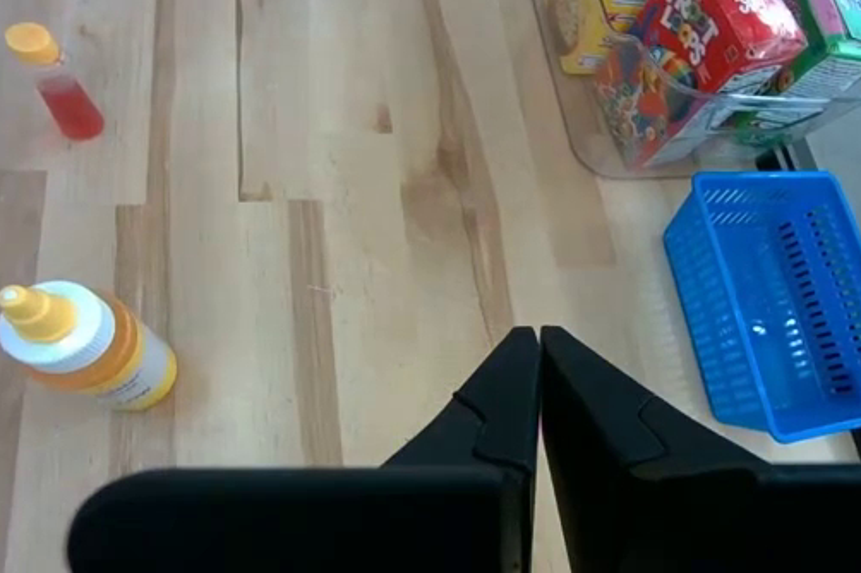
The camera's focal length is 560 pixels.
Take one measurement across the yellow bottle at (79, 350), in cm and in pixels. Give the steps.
Real size: about 3.5 cm
Opposite edges: (62, 390), (103, 298)
Apparent size = sqrt((103 - 62)^2 + (390 - 298)^2) = 101 px
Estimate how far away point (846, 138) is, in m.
1.827
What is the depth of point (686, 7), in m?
0.305
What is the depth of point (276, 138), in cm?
32.0
